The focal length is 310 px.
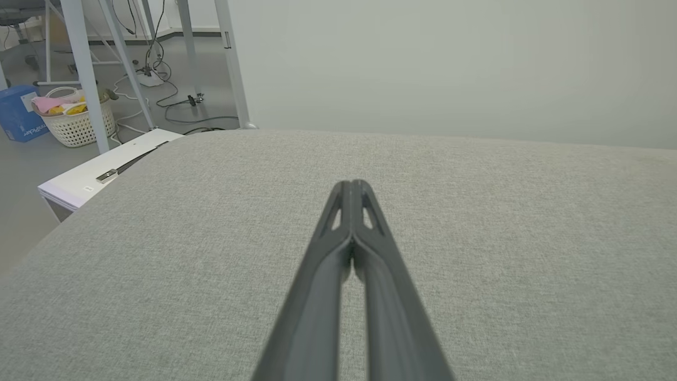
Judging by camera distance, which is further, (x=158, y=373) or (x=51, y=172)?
(x=51, y=172)

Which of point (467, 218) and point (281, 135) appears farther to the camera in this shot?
point (281, 135)

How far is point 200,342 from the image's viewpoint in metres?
0.21

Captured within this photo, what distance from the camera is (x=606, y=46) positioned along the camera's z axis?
514 mm

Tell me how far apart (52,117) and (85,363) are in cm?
138.3

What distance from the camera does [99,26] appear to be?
7.746ft

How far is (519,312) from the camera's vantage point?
22.0cm

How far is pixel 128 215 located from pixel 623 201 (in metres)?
0.52

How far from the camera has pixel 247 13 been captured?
1.962ft

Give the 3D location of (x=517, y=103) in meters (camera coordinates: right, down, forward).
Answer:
(0.366, -0.177, 0.607)

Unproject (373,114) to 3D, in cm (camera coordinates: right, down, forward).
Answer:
(8.1, -17.3, 68.0)

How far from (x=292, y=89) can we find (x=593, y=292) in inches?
24.57

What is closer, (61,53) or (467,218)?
(467,218)

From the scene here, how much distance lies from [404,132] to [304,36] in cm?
29.8

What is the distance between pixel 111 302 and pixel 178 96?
65.13 inches

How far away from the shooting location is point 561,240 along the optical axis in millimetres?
267

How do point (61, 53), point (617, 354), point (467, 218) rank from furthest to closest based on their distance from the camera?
point (61, 53) → point (467, 218) → point (617, 354)

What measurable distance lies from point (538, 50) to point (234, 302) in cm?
64.2

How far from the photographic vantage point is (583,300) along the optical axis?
223 mm

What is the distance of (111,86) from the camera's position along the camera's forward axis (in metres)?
1.81

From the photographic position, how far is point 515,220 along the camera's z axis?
28.8 cm

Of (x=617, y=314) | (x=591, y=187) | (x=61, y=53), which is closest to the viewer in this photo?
(x=617, y=314)

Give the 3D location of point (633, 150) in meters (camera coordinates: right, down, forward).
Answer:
(0.423, -0.056, 0.418)
